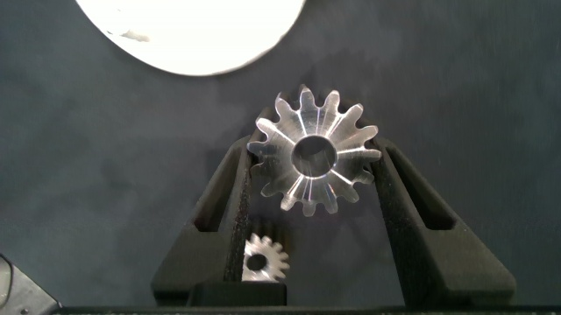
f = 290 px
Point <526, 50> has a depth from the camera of 17.4 centimeters.
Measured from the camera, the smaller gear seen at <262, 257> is 19.6 centimeters away.
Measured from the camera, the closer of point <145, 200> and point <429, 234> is point <429, 234>.
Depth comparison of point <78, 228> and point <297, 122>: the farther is point <78, 228>.
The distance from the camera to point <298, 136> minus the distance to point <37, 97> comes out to -7.8 centimeters.
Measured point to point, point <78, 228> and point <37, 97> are 9.5 centimeters apart.
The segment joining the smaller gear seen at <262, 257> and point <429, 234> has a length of 14.2 centimeters.
